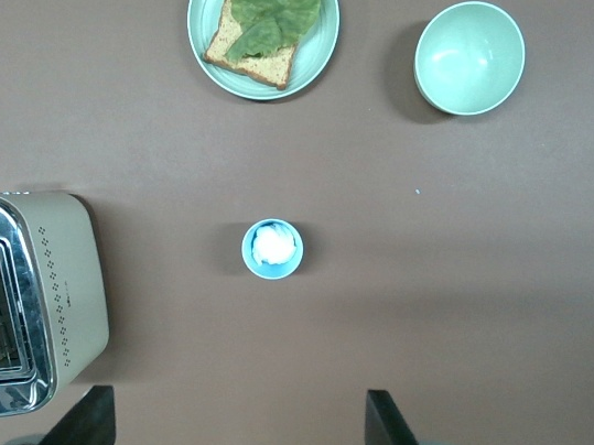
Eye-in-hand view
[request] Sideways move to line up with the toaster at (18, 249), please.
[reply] 25.6 cm left
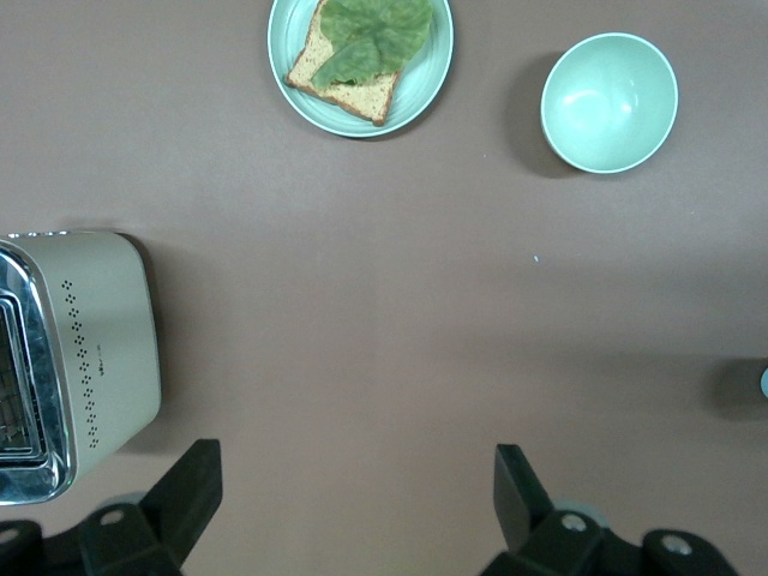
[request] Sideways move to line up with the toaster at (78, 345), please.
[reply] 28.3 cm left
